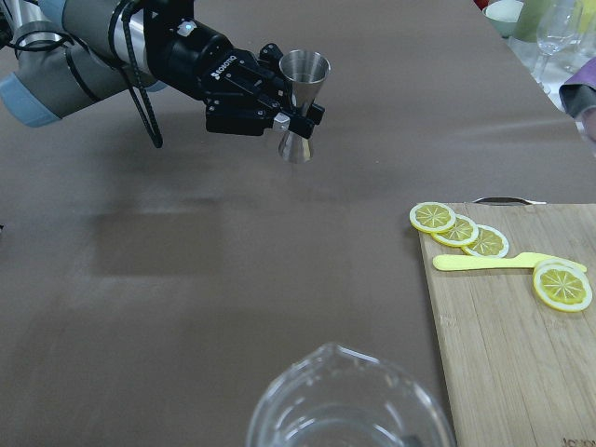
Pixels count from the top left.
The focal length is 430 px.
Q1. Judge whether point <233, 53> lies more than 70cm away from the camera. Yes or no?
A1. No

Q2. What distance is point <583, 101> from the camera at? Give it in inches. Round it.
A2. 31in

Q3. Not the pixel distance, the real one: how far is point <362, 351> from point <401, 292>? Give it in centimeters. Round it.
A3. 9cm

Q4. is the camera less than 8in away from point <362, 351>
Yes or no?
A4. No

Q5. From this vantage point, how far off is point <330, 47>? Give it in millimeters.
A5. 988mm

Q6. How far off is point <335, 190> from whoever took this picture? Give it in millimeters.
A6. 643mm

